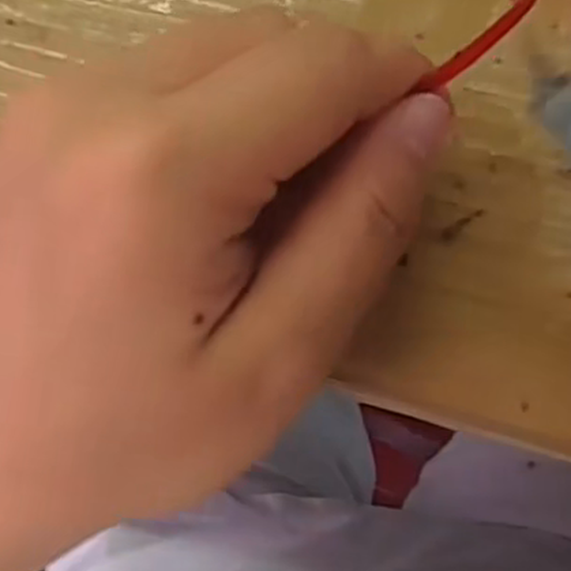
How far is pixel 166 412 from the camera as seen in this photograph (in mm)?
135

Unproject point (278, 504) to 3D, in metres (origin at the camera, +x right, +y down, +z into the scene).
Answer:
(-0.004, 0.111, 0.427)

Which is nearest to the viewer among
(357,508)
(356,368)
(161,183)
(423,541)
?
(161,183)

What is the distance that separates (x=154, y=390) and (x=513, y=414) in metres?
0.09

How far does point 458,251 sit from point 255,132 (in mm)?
77

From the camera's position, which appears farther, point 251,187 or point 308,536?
point 308,536

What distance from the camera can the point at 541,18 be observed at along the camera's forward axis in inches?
7.54

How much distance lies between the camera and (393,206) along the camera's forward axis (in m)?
0.14

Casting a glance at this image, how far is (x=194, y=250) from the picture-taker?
125 millimetres

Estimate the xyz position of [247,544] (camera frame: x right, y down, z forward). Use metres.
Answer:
(-0.018, 0.120, 0.389)

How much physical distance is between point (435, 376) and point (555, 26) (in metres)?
0.08

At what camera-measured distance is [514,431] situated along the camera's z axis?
0.19m

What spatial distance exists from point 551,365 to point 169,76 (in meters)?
0.10

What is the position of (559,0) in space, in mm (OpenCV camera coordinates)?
(60, -63, 191)

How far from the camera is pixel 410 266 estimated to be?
0.616 ft

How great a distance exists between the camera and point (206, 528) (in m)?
0.41

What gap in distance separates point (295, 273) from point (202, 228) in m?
0.02

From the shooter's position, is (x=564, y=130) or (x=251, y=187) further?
(x=564, y=130)

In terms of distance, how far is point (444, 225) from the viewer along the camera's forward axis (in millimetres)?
188

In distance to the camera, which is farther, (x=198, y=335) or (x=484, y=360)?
(x=484, y=360)

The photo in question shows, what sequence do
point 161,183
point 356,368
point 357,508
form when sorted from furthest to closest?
point 357,508
point 356,368
point 161,183

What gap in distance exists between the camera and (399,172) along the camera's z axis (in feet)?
0.48

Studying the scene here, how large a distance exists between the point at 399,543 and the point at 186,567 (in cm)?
9.9
